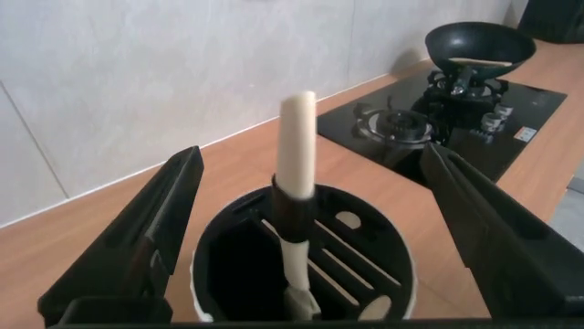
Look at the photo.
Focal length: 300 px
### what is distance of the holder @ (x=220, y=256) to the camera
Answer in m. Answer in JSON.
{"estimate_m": 0.196}

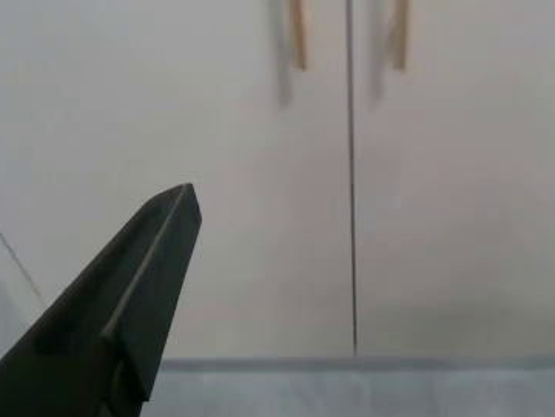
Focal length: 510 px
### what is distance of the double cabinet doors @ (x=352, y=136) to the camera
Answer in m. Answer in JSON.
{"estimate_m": 0.480}

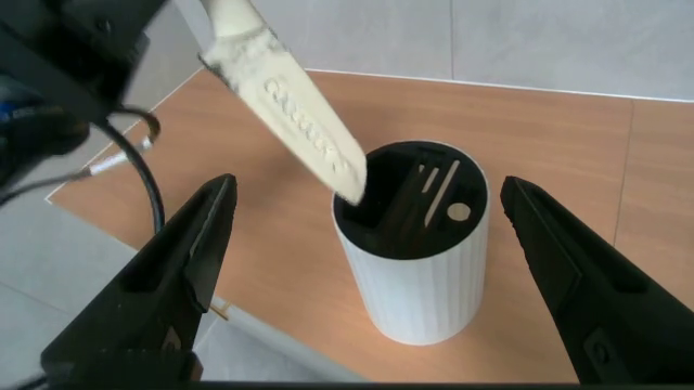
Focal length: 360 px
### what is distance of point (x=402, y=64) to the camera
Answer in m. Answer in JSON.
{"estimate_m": 0.776}

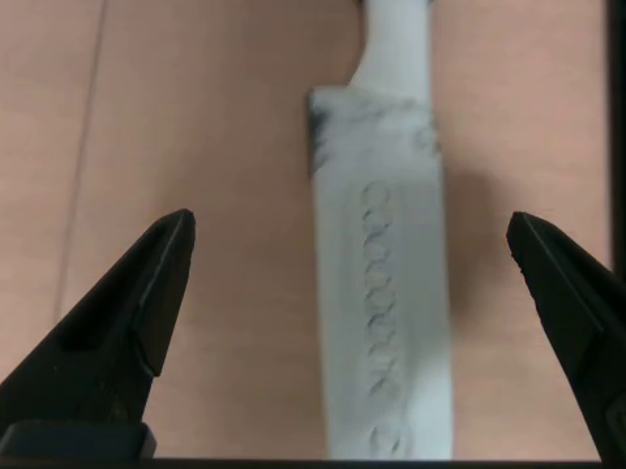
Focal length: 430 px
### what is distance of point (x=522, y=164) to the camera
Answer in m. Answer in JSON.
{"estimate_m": 0.179}

